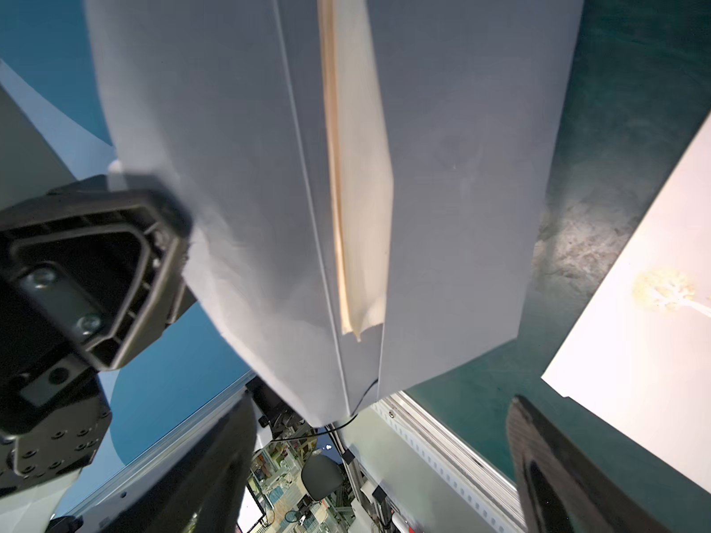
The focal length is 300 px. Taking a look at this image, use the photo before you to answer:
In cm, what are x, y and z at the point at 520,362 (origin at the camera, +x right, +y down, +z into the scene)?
(12.7, 6.8, 22.5)

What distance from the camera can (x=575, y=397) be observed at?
20.1cm

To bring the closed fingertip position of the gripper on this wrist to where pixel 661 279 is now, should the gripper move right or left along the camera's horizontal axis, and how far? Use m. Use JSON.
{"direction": "right", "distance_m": 0.137}

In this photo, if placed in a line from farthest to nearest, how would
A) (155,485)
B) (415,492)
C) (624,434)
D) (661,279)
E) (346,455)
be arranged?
(346,455), (415,492), (624,434), (661,279), (155,485)

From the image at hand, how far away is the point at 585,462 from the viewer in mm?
67

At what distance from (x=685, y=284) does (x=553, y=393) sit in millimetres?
119

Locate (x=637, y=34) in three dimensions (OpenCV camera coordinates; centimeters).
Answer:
(10.7, -8.2, 10.2)

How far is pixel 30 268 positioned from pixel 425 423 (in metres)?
0.414

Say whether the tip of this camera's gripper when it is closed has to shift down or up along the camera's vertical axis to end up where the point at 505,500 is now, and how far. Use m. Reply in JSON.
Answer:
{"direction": "down", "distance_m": 0.204}

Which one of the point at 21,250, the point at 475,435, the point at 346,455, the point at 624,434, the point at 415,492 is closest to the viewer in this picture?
the point at 21,250

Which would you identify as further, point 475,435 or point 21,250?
point 475,435

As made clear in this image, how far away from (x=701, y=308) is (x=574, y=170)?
0.260 feet

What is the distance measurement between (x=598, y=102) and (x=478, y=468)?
0.374 m

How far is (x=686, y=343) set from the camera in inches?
5.36

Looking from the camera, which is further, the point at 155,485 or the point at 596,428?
the point at 596,428

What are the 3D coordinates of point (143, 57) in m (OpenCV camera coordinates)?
(-0.049, -0.045, 0.070)

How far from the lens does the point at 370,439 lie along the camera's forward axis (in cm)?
64.9

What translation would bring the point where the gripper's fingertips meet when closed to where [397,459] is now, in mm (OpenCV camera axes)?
(74, 289, 476)

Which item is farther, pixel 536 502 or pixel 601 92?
pixel 601 92

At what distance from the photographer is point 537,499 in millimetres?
82

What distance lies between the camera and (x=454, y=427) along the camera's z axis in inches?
13.94

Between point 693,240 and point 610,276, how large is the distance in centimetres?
3.6

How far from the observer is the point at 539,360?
0.693ft

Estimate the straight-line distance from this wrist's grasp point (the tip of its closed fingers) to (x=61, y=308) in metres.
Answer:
0.109

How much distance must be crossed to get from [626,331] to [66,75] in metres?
0.683

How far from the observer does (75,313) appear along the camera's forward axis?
10.9 cm

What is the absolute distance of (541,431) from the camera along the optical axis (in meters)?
0.078
